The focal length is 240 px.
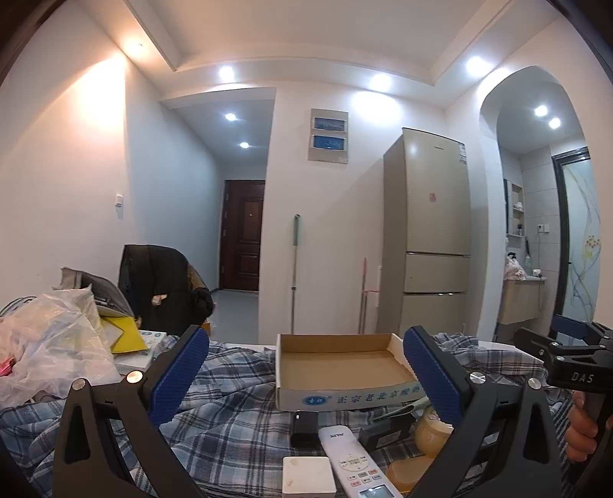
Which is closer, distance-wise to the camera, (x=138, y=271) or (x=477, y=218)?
(x=138, y=271)

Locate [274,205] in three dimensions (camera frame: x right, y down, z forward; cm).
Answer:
(-24.9, -41.2, 178.1)

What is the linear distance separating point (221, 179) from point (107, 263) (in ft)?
10.36

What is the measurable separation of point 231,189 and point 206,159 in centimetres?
107.9

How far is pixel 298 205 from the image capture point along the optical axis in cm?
178.6

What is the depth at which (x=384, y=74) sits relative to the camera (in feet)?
4.88

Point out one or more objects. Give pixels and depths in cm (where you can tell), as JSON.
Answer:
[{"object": "black block", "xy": [305, 423], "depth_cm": 21.5}, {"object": "open cardboard tray", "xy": [345, 398], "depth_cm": 26.3}, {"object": "small white square box", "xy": [308, 475]}, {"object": "white remote", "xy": [354, 466]}]

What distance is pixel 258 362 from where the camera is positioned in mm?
378

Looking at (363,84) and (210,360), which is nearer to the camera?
(210,360)

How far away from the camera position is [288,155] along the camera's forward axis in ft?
5.80

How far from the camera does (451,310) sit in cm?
135.2

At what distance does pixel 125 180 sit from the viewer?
1512mm

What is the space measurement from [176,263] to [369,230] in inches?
55.87

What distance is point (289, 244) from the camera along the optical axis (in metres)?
1.79

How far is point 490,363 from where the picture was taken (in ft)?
1.04

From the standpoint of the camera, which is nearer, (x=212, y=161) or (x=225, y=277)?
(x=212, y=161)

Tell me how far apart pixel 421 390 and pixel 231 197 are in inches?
180.73

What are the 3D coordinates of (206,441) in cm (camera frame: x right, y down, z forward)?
(-10.5, 19.3, 17.5)
